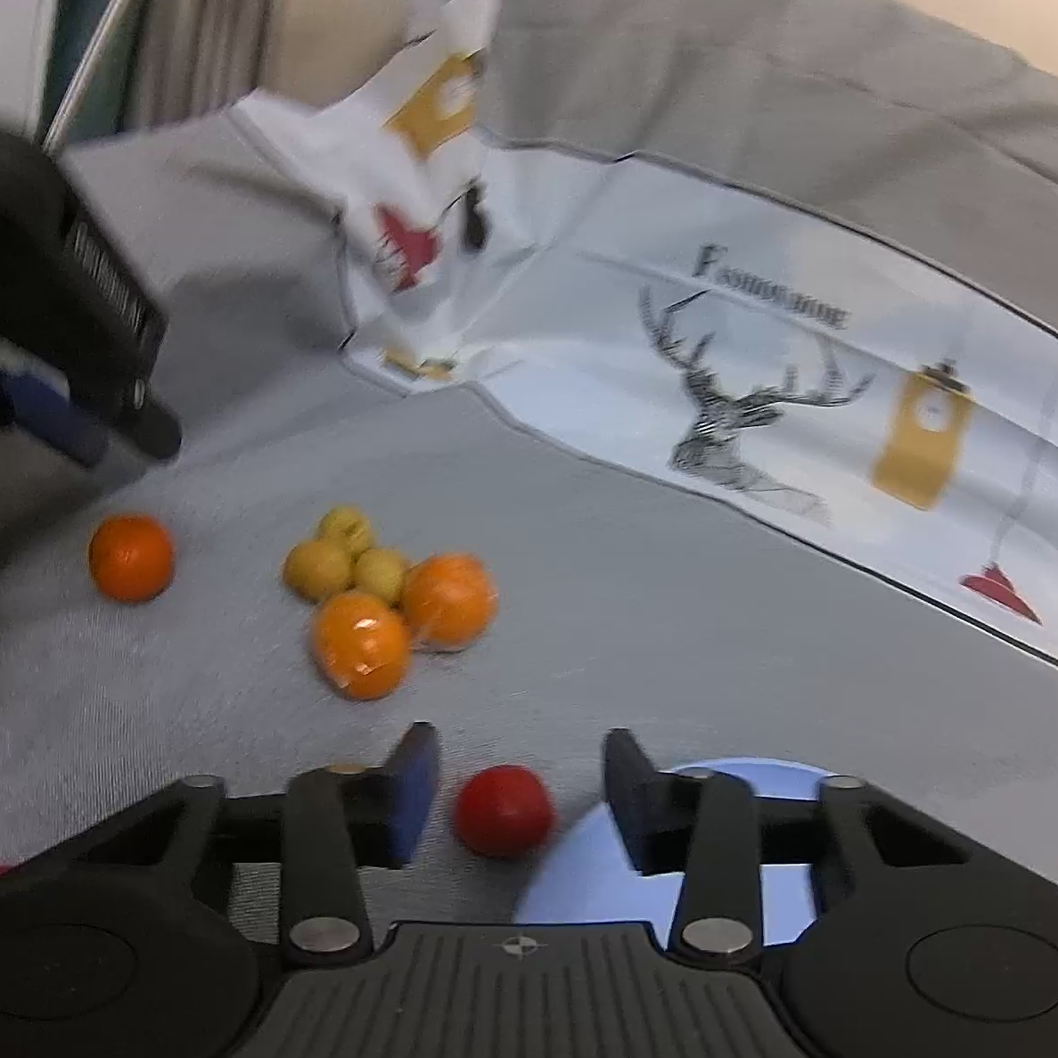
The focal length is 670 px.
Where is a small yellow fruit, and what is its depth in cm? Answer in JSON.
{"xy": [317, 564], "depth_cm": 27.4}
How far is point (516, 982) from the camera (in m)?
0.05
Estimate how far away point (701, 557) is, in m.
0.37
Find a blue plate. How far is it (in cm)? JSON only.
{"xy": [585, 878], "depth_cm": 19.6}
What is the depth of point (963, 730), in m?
0.30
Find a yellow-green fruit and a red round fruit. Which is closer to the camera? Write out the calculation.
Yellow-green fruit: at (348, 524), depth ~ 29.5 cm
Red round fruit: at (501, 810), depth ~ 20.4 cm
Compare the depths: 20.4 < 29.5
Closer to the camera: red round fruit
